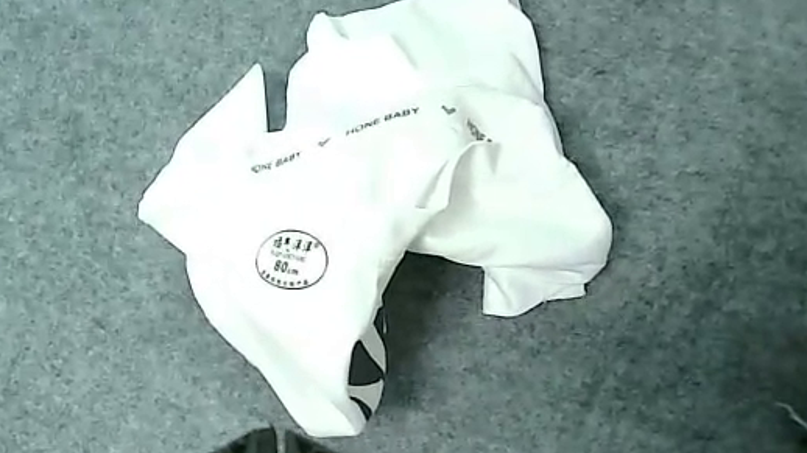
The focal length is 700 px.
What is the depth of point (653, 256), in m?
0.29
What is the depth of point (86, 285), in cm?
34.7
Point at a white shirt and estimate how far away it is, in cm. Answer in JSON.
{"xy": [366, 220], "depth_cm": 24.4}
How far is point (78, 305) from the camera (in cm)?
34.6
